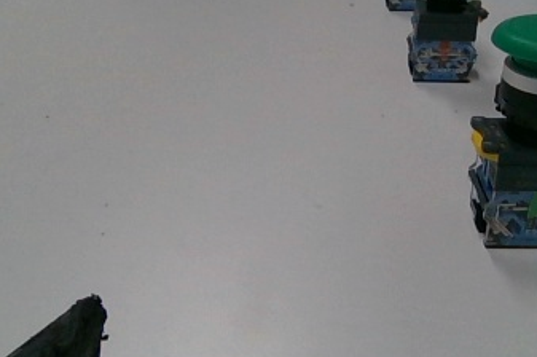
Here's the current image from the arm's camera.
How far off are the gripper fingertips from the yellow button at column 448, row 7, in cm? 27.4 cm
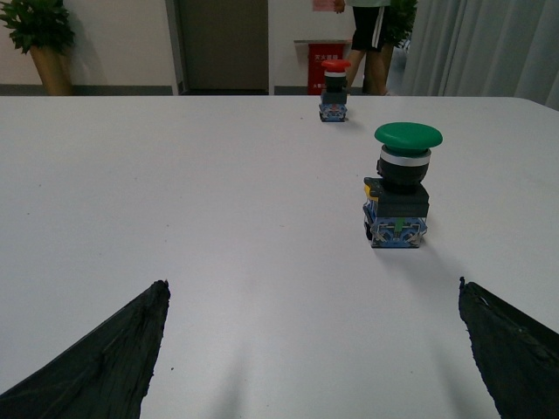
How far off are the gripper fingertips from the green-capped switch at column 402, row 187, in cm? 14.4 cm
